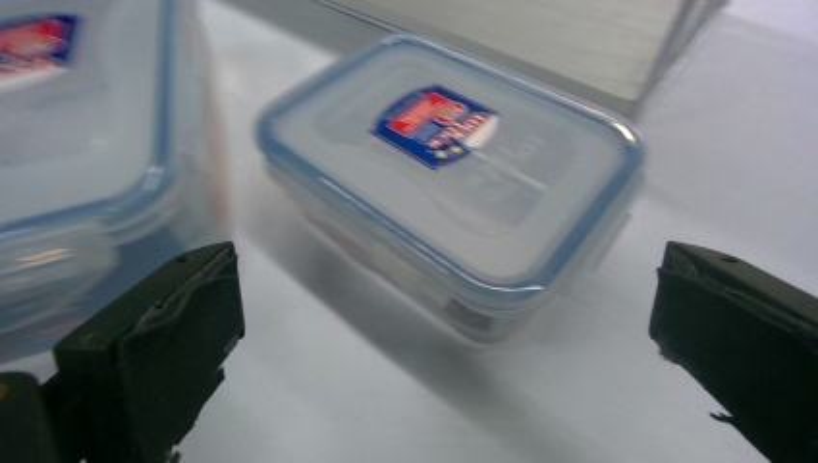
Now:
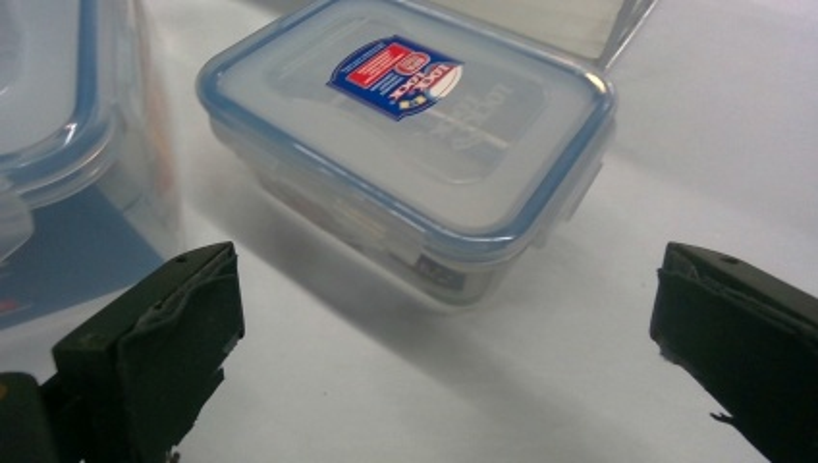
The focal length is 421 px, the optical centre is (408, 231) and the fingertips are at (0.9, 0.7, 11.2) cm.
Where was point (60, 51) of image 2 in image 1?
[141, 104]
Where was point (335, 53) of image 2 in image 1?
[379, 101]
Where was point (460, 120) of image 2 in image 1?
[492, 171]
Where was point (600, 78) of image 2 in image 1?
[629, 129]
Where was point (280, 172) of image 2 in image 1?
[326, 214]
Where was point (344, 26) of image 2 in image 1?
[389, 73]
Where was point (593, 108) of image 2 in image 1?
[622, 160]
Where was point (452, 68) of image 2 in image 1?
[487, 118]
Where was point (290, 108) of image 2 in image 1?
[336, 155]
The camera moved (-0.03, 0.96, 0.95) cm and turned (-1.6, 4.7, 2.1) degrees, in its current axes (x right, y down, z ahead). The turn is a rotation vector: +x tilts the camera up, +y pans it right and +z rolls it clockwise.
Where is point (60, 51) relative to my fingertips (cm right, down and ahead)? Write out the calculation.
Same point in image 1: (141, 104)
Lens distortion: small
Corrected for the turn = (141, 104) rotated by (1.6, -4.7, -2.1) degrees = (82, 94)
Shift in y = 94 - 51 = 43 px
Pixels from centre = 94 - 231 = -137 px
Depth = (focal length * move down - pixels from centre * move ahead) / shift = (421 * 0.96 - (-137) * 0.95) / 43 = (404.16 - (-130.15)) / 43 = 534.31 / 43 = 12.4 cm
Right of the camera = (x - centre x) * depth / focal length = (60 - 408) * 12.4 / 421 = -10.2 cm
Down from the camera = (y - centre y) * depth / focal length = (51 - 231) * 12.4 / 421 = -5.3 cm
Offset = (right, down, depth) - fingertips = (-10.2, -5.3, 12.4) - (0.9, 0.7, 11.2) = (-11.1, -6.0, 1.2) cm
If I closed now, would that point be between the fingertips? no
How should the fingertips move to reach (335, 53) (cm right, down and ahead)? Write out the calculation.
Same point in image 1: (379, 101)
Lens distortion: small
Corrected for the turn = (379, 101) rotated by (1.6, -4.7, -2.1) degrees = (339, 88)
Shift in y = 88 - 53 = 35 px
Pixels from centre = 88 - 231 = -143 px
Depth = (focal length * move down - pixels from centre * move ahead) / shift = (421 * 0.96 - (-143) * 0.95) / 35 = (404.16 - (-135.85)) / 35 = 540.01 / 35 = 15.4 cm
Right of the camera = (x - centre x) * depth / focal length = (335 - 408) * 15.4 / 421 = -2.7 cm
Down from the camera = (y - centre y) * depth / focal length = (53 - 231) * 15.4 / 421 = -6.5 cm
Offset = (right, down, depth) - fingertips = (-2.7, -6.5, 15.4) - (0.9, 0.7, 11.2) = (-3.6, -7.2, 4.2) cm
If I closed now, would that point be between the fingertips? no
